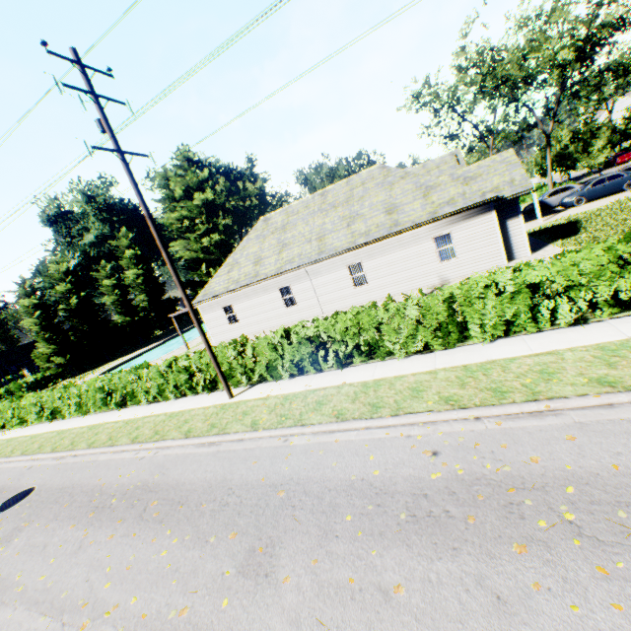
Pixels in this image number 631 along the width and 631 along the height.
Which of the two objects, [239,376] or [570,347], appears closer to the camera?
[570,347]

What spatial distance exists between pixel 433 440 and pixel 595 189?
28.7 metres

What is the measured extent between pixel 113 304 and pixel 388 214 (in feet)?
133

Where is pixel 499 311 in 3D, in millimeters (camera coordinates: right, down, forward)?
(4858, -117, 8336)

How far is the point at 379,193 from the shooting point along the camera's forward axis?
19.7 meters

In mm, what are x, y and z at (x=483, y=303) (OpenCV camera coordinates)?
(4566, -335, 8570)

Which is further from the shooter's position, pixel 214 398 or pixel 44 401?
pixel 44 401

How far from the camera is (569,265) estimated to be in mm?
7750

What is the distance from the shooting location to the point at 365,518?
4.94 metres

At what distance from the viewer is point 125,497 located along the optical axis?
8000mm

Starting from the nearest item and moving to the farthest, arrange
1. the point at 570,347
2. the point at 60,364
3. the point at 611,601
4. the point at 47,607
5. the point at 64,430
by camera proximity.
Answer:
the point at 611,601 < the point at 47,607 < the point at 570,347 < the point at 64,430 < the point at 60,364

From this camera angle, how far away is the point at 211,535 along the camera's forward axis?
5.73 m

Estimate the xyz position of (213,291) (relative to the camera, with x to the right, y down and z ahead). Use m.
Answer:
(-7.51, -1.78, 23.23)

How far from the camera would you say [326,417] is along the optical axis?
8.00m

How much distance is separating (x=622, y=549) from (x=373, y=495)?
3061 mm

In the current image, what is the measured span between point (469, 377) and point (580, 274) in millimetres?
3677

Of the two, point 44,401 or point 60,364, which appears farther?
point 60,364

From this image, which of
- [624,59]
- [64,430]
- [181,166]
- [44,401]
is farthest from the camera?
[624,59]

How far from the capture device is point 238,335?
930 inches

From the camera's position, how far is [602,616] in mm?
2994

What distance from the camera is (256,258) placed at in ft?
74.3

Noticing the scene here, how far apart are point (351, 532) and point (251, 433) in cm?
446

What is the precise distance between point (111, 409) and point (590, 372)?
1915 cm
